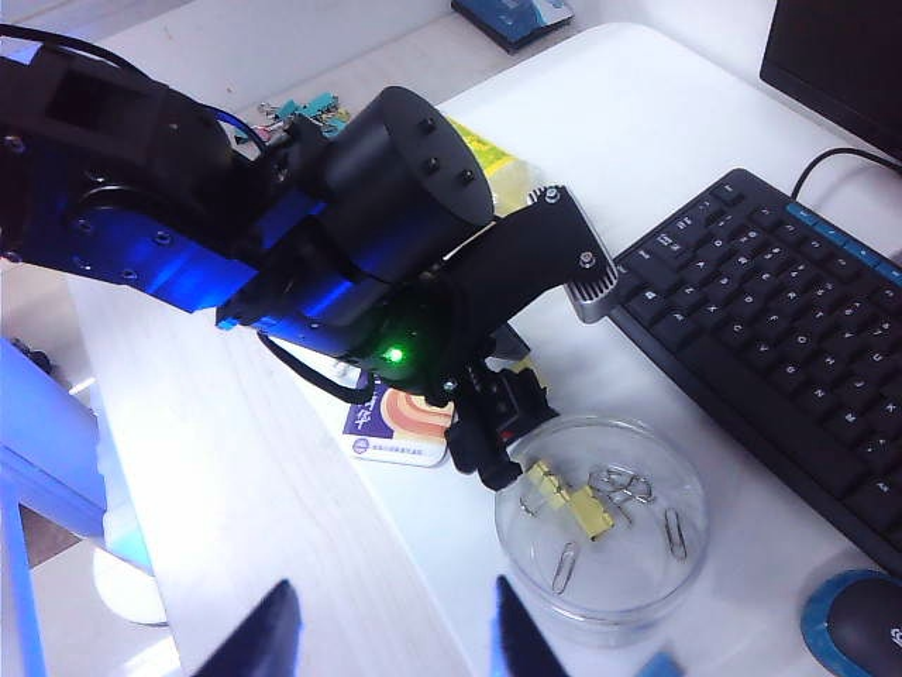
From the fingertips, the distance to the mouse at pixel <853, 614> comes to 27 centimeters.
